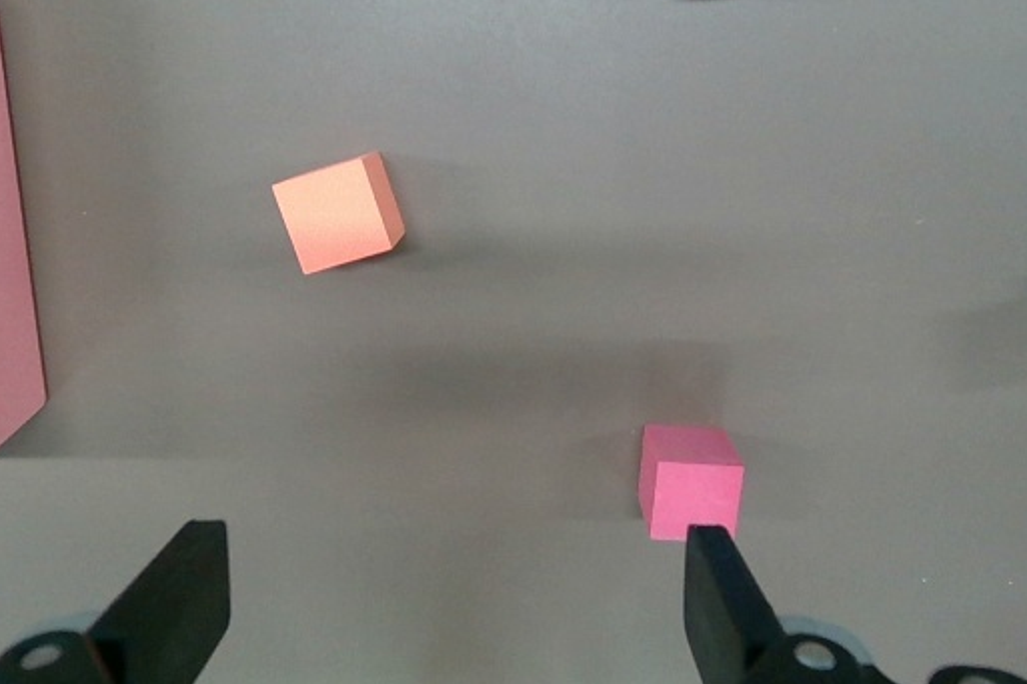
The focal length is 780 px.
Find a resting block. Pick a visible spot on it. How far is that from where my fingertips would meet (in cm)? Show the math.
Where the fingertips would meet: pixel (460, 541), depth ≈ 16.4 cm
Resting block: pixel (339, 211), depth ≈ 48.0 cm
Forward = object depth - fingertip depth = 48.0 - 16.4 = 31.6 cm
Right of the fingertips ≈ -9.4 cm
Down from the fingertips ≈ -8.6 cm
Distance = √(forward² + right² + down²) = √(31.6² + (-9.4)² + (-8.6)²) = 34.1 cm
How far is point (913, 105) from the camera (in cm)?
52.3
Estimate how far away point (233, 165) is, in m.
0.537
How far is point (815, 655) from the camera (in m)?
0.103
